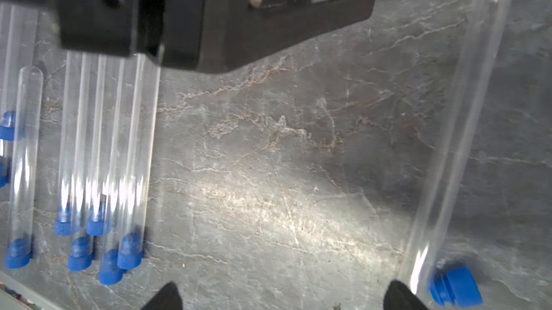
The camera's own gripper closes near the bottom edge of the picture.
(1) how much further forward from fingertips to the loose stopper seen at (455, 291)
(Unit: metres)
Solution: In the gripper's forward direction, the gap from the tips to the loose stopper seen at (455, 291) measures 0.033 metres.
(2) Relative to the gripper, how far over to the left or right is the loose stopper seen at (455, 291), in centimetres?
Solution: The side-to-side move that centers the gripper on the loose stopper seen at (455, 291) is 8.7 centimetres to the right.
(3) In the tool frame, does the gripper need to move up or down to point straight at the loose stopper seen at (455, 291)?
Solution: For pointing at the loose stopper seen at (455, 291), the required vertical shift in the tool frame is down.
